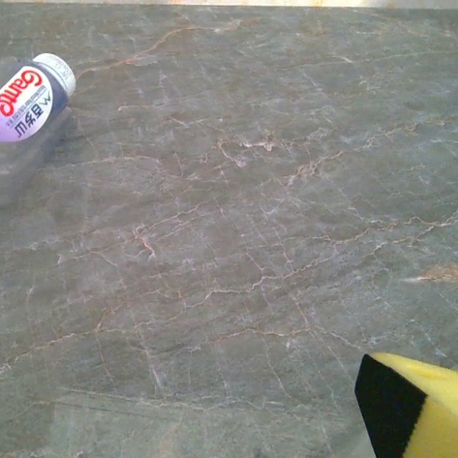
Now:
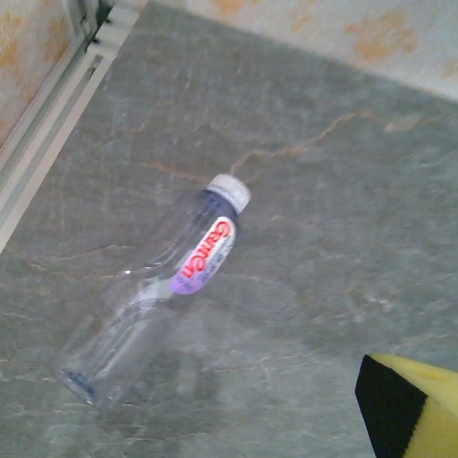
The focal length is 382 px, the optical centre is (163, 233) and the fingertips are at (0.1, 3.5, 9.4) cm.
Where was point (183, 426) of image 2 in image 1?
[39, 335]
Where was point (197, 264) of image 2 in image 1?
[1, 108]
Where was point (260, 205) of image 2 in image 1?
[103, 103]
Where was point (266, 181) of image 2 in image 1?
[105, 85]
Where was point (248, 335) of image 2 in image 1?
[112, 211]
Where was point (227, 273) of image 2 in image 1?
[73, 163]
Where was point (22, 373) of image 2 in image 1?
out of view
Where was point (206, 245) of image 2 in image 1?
[12, 91]
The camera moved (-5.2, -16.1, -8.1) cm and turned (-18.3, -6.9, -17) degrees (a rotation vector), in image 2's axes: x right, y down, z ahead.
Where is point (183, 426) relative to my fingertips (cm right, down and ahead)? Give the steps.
Same point in image 1: (39, 335)
Lens distortion: small
Without the rotation = (39, 335) rotated by (18.3, 6.9, 17) degrees = (84, 179)
Disparity in y = 179 − 426 = -247 px
Pixels from centre = 179 − 233 = -54 px
Depth = (focal length × move down − pixels from centre × move ahead) ÷ disparity = (382 × (-16.1) − (-54) × (-8.1)) ÷ (-247) = (-6150.2 − 437.4) ÷ (-247) = -6587.6 ÷ (-247) = 26.7 cm
Right of the camera = (x − centre x) × depth ÷ focal length = (183 − 163) × 26.7 ÷ 382 = 1.4 cm
Down from the camera = (y − centre y) × depth ÷ focal length = (426 − 233) × 26.7 ÷ 382 = 13.5 cm
Offset = (right, down, depth) − fingertips = (1.4, 13.5, 26.7) − (0.1, 3.5, 9.4) = (1.3, 10.0, 17.3) cm
Between the fingers? no
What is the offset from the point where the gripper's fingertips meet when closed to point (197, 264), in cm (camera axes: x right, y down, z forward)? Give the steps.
Same point in image 1: (1, 108)
Lens distortion: small
Without the rotation = (1, 108) rotated by (18.3, 6.9, 17) degrees = (96, -84)
Disparity in y = -84 − 264 = -348 px
Pixels from centre = -84 − 233 = -317 px
Depth = (focal length × move down − pixels from centre × move ahead) ÷ disparity = (382 × (-16.1) − (-317) × (-8.1)) ÷ (-348) = (-6150.2 − 2567.7) ÷ (-348) = -8717.9 ÷ (-348) = 25.1 cm
Right of the camera = (x − centre x) × depth ÷ focal length = (197 − 163) × 25.1 ÷ 382 = 2.2 cm
Down from the camera = (y − centre y) × depth ÷ focal length = (264 − 233) × 25.1 ÷ 382 = 2.0 cm
Offset = (right, down, depth) − fingertips = (2.2, 2.0, 25.1) − (0.1, 3.5, 9.4) = (2.1, -1.5, 15.7) cm
Between the fingers? no
